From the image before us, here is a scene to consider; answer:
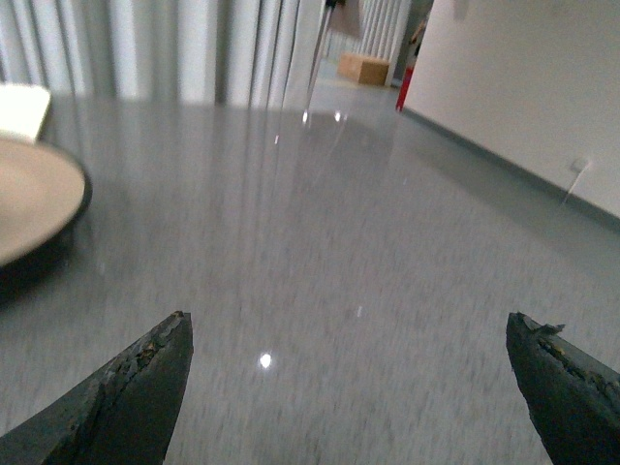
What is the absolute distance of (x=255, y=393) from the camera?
0.204 meters

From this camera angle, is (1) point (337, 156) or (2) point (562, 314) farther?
(1) point (337, 156)

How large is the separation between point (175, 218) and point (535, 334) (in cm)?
30.7

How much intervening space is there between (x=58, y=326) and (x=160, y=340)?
0.175 metres

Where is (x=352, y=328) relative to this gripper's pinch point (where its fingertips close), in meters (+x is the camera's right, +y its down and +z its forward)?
(0.020, 0.039, 0.159)

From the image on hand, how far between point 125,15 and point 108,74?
3.82 inches

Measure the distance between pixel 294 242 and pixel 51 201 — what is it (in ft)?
0.601

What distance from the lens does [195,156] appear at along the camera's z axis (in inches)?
18.55

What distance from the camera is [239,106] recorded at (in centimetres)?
69.7

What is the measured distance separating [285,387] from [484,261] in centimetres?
25.2

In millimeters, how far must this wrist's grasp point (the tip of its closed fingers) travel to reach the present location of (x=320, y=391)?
129

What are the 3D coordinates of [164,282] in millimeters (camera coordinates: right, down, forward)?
(-101, 31, 266)

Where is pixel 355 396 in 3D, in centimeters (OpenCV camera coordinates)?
(2.5, 8.9, 21.4)

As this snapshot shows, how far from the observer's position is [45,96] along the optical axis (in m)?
0.523

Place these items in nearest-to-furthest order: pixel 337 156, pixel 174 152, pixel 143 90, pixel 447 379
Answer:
pixel 447 379, pixel 174 152, pixel 337 156, pixel 143 90

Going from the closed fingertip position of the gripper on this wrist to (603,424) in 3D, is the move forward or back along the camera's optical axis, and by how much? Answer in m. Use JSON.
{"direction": "back", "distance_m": 0.030}

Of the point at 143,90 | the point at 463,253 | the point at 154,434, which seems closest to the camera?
the point at 154,434

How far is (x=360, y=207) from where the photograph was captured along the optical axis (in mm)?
427

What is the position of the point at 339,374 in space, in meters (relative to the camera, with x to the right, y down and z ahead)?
(0.017, 0.080, 0.225)

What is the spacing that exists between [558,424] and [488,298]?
0.842 feet

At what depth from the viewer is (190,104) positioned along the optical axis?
2.149 ft

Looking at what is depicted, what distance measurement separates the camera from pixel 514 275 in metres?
0.359

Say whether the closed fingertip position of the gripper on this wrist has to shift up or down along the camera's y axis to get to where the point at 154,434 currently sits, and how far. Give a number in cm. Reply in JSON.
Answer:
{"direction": "down", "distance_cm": 2.0}

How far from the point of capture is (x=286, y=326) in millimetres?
250

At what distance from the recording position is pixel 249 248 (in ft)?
1.049

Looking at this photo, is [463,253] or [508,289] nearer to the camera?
[508,289]

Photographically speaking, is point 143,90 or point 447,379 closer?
point 447,379
